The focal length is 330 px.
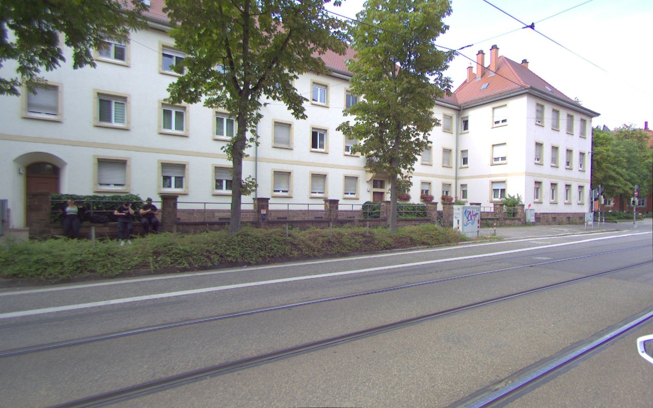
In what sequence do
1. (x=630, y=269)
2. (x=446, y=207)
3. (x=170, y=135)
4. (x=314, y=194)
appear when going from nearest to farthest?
(x=630, y=269)
(x=170, y=135)
(x=446, y=207)
(x=314, y=194)

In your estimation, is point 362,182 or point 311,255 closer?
point 311,255

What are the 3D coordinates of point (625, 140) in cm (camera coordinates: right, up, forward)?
(4728, 1015, 5339)

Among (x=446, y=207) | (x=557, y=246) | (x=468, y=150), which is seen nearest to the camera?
(x=557, y=246)

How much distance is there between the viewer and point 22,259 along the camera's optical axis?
6.57 meters

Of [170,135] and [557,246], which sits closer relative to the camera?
[557,246]

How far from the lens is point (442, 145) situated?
98.0ft

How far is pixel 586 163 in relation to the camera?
32.7 m

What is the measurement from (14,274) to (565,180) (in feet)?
120

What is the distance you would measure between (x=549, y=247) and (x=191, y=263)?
11796 millimetres

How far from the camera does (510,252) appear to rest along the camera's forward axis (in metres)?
10.8

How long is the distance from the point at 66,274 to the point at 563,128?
119ft

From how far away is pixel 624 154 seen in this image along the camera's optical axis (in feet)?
174

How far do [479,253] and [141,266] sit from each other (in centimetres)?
945

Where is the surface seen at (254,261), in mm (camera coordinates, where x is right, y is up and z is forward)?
(-1970, -1390, 8803)

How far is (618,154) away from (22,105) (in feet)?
229

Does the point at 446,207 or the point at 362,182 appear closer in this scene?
the point at 446,207

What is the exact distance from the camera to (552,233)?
18416 millimetres

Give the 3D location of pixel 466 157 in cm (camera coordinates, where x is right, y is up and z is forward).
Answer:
(1234, 420, 3009)

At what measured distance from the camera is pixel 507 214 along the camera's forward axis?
25.1 metres

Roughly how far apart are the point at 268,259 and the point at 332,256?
6.24ft

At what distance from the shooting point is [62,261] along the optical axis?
6.83 metres

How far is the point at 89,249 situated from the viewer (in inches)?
284
